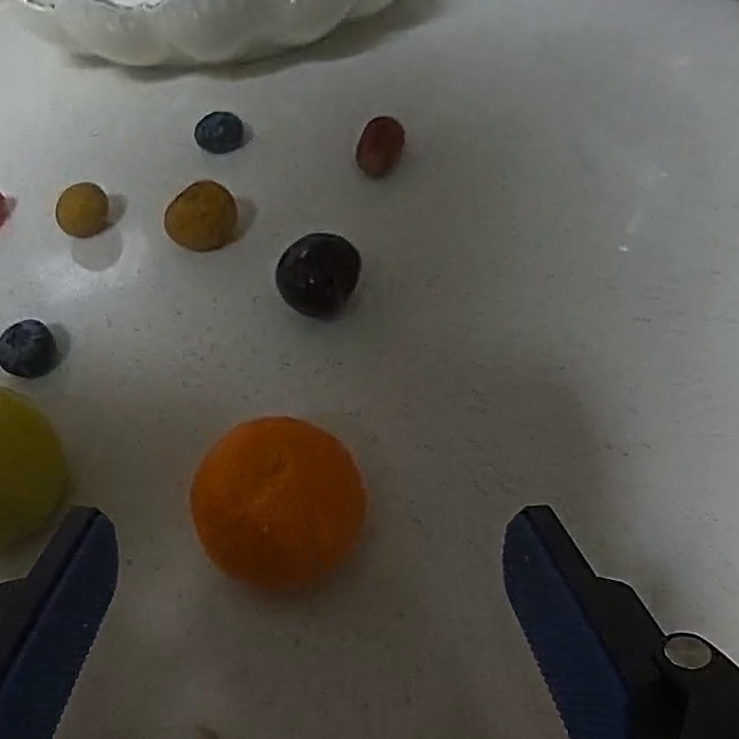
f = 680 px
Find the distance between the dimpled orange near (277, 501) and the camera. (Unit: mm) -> Estimated at 157 mm.
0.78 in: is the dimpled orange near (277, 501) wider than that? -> yes
